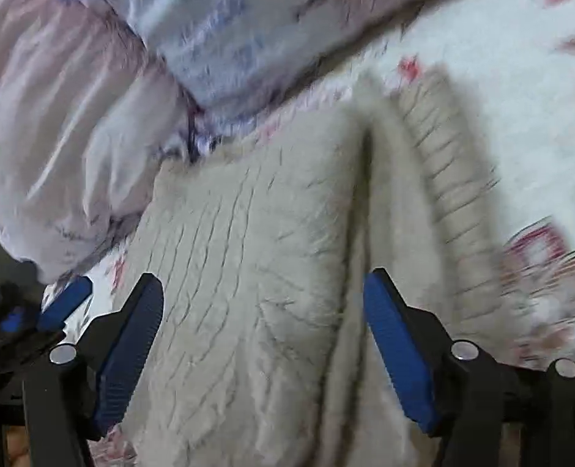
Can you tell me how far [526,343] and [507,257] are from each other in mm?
40

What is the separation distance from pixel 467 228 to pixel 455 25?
0.15 m

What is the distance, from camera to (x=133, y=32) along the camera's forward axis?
27.7 centimetres

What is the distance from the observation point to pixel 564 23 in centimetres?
14.6

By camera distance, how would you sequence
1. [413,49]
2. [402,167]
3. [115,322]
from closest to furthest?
1. [115,322]
2. [402,167]
3. [413,49]

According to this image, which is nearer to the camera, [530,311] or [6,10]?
[530,311]

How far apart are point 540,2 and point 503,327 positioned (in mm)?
190

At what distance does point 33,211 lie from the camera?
40.2 cm

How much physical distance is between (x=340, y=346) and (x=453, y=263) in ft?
0.18

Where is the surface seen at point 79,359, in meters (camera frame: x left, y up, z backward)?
(0.045, -0.029, -0.071)

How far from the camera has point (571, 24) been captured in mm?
143

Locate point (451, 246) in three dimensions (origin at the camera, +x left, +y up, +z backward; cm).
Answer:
(-6.8, -0.7, -14.7)

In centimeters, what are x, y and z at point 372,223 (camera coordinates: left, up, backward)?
(-3.8, 0.4, -16.9)

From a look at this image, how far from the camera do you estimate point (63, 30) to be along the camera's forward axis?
10.75 inches

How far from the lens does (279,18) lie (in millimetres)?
238

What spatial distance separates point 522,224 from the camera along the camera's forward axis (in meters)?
0.14

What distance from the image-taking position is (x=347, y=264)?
0.512 feet

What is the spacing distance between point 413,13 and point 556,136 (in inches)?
6.08

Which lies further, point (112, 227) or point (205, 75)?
point (112, 227)

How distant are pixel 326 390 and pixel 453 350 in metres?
0.07

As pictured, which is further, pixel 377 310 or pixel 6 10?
pixel 6 10

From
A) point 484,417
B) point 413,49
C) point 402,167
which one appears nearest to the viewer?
point 484,417

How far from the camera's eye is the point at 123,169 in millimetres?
349
